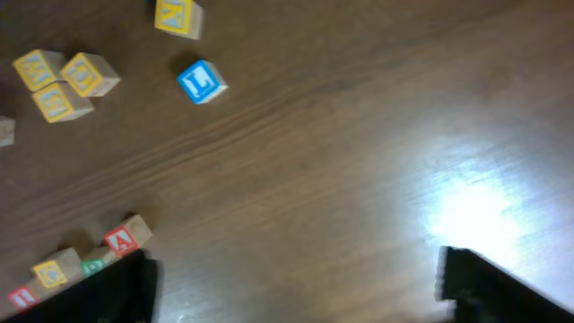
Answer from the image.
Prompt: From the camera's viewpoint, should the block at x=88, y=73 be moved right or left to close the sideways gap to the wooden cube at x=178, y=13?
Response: right

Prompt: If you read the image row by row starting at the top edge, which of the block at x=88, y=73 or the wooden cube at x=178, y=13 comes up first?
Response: the wooden cube

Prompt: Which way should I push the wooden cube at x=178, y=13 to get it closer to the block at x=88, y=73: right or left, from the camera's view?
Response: left

